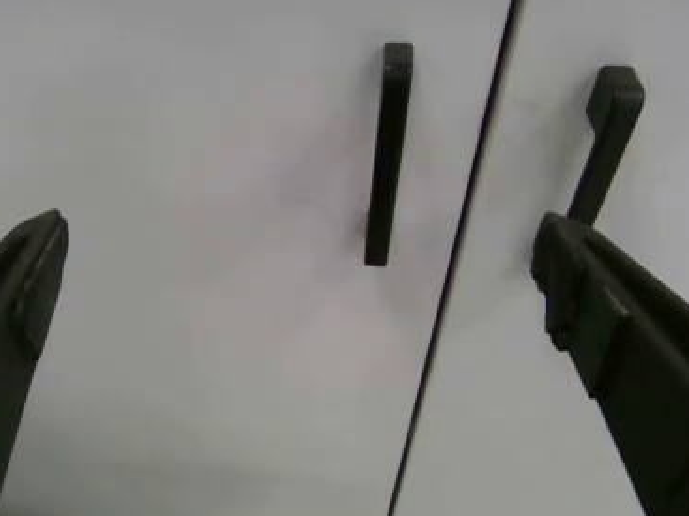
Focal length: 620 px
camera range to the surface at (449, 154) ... 251 mm.
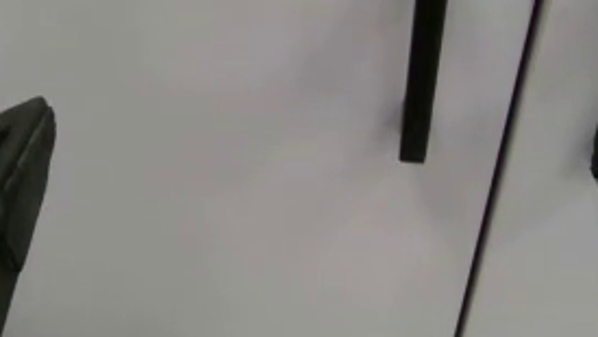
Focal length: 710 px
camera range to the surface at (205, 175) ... 313 mm.
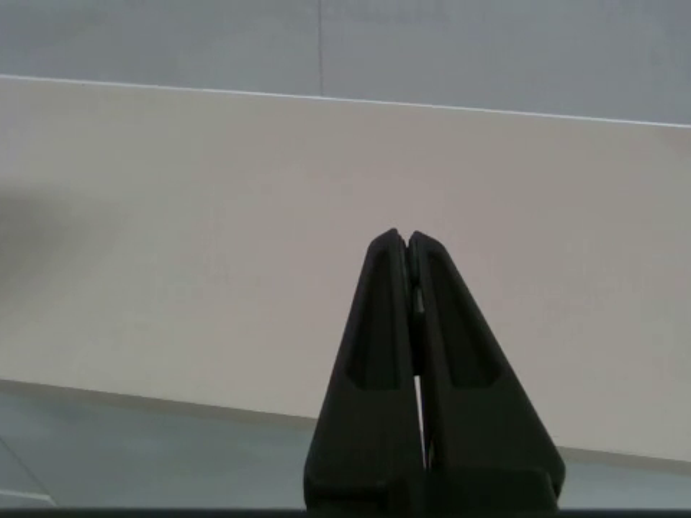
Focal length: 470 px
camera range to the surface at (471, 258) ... 431 mm.
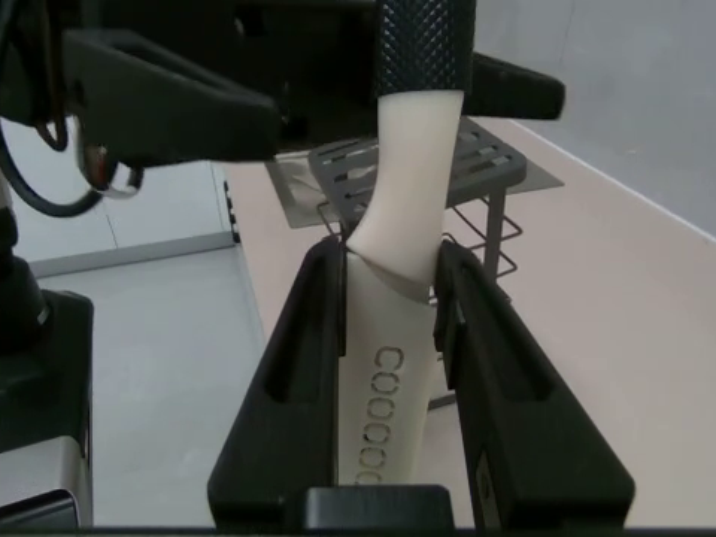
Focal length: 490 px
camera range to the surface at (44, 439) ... 369 mm.
